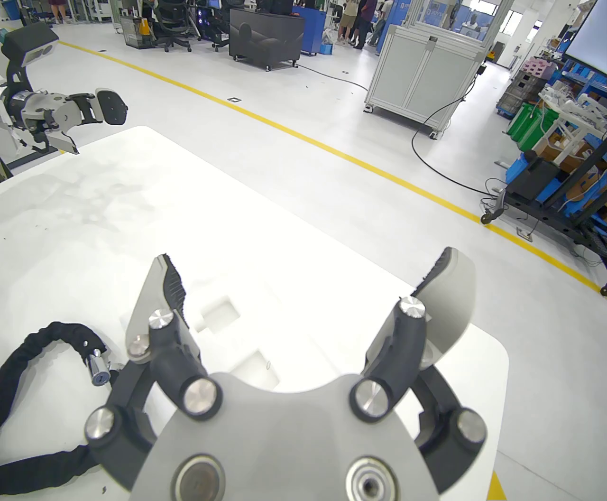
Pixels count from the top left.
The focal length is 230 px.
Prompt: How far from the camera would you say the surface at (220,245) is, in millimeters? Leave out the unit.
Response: 415

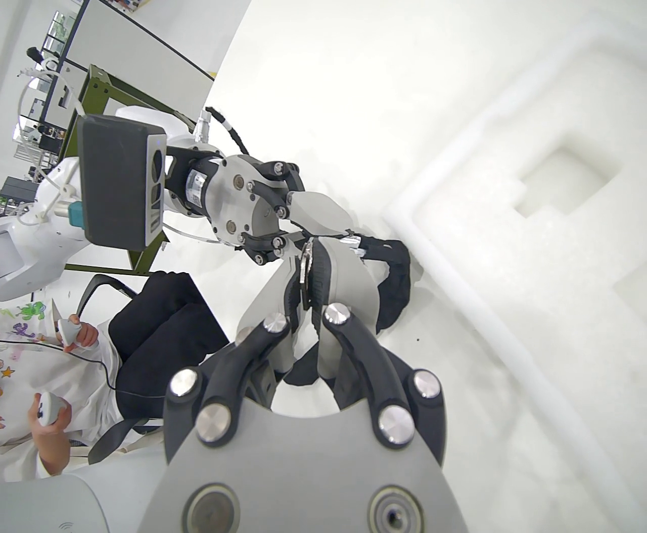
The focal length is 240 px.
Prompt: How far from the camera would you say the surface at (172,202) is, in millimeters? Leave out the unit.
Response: 228

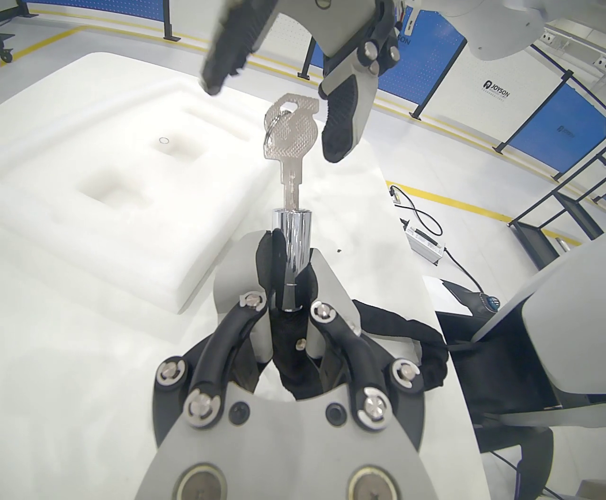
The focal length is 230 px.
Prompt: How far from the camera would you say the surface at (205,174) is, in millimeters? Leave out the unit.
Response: 240

